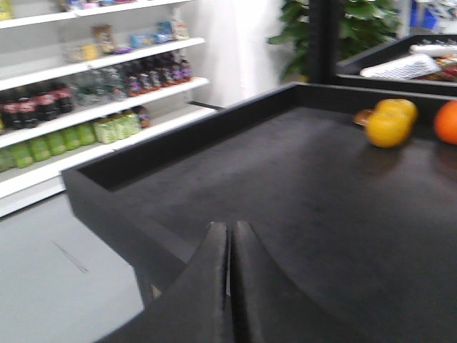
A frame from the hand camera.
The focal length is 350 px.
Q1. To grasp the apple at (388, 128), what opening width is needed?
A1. approx. 3.7 inches

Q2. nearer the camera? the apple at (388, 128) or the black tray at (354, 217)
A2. the black tray

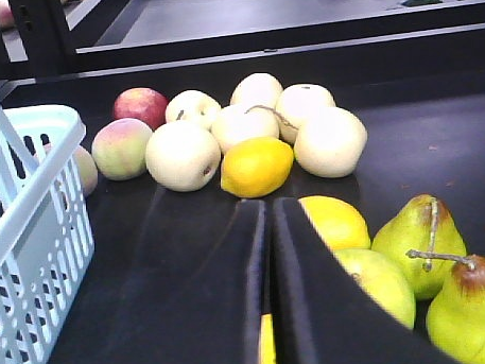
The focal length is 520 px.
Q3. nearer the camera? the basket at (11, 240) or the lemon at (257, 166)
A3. the basket

